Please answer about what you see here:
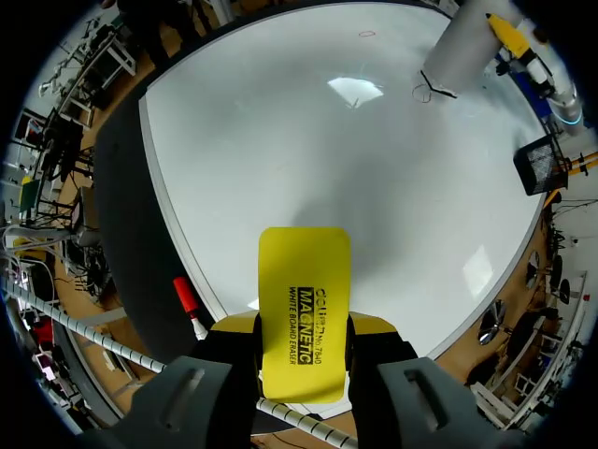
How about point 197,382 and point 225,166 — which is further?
point 225,166

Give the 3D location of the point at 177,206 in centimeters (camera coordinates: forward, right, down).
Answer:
(18.2, -13.7, -2.5)

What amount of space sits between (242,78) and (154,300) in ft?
0.994

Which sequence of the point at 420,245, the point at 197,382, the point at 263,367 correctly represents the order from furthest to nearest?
the point at 420,245 > the point at 263,367 > the point at 197,382

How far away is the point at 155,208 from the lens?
0.610 feet

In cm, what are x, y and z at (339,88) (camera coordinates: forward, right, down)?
(18.2, 4.1, -16.2)

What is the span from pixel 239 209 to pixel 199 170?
6.8 cm

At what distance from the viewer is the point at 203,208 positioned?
18.0 centimetres

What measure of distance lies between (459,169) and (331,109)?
0.163 metres

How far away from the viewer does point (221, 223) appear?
7.00 inches

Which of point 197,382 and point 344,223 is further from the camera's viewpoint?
point 344,223

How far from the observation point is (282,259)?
0.312 ft

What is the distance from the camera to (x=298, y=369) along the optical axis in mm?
83

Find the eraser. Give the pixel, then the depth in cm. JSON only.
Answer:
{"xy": [304, 323], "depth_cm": 8.8}

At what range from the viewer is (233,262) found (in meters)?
0.175

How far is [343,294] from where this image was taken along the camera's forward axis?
9.2 centimetres

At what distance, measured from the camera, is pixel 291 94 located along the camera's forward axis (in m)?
0.184

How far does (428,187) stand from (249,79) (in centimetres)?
24.6
